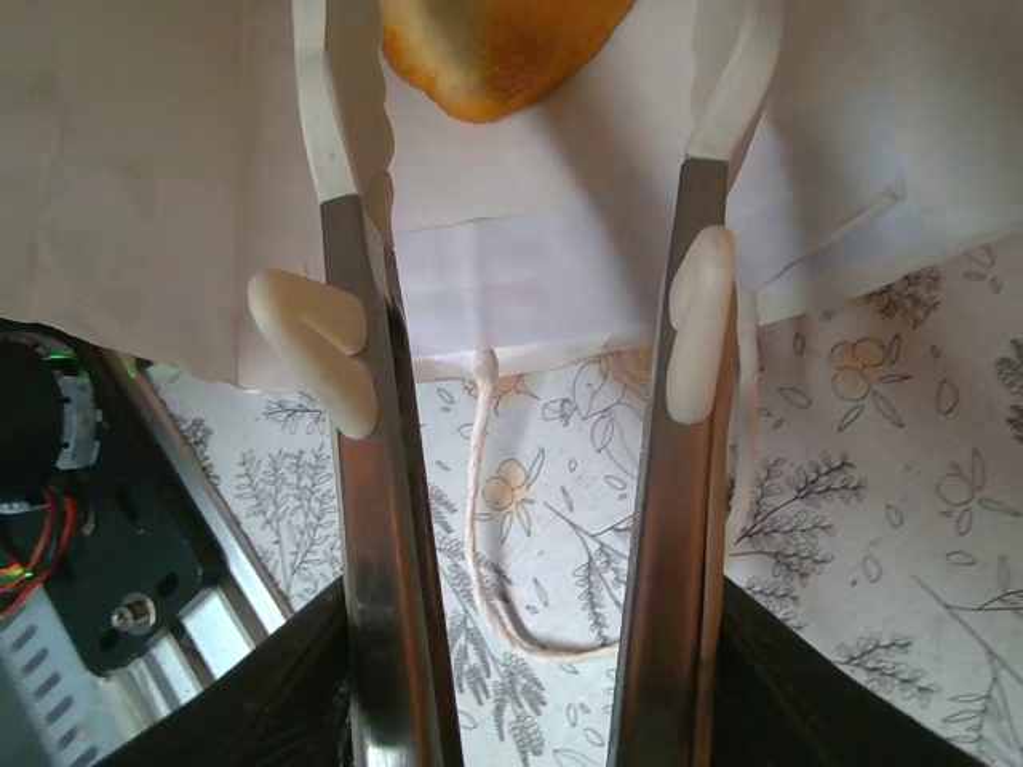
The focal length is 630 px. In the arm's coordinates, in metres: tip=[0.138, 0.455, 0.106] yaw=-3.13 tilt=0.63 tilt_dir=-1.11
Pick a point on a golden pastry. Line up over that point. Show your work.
Golden pastry: at (499, 45)
Spot straight below the gripper: (620, 522)
Gap right in the picture ≈ -0.024 m
Gap up in the picture ≈ 0.135 m
Picture right, in the arm's axes = (cos(yaw), sin(yaw)) = (cos(-3.13), sin(-3.13)) = (-1.000, -0.012)
Picture up, in the arm's axes = (-sin(yaw), cos(yaw)) = (0.012, -1.000)
Move = gap right × picture right + gap up × picture up = -0.024 × (-1.000, -0.012) + 0.135 × (0.012, -1.000) = (0.026, -0.135) m
Goal = tip + move = (0.138, 0.455) + (0.026, -0.135) = (0.164, 0.320) m
Distance to move = √(0.026² + (-0.135)²) = 0.137 m
Lined up before the move (within 0.02 m)? 0.137 ≥ 0.02, so no
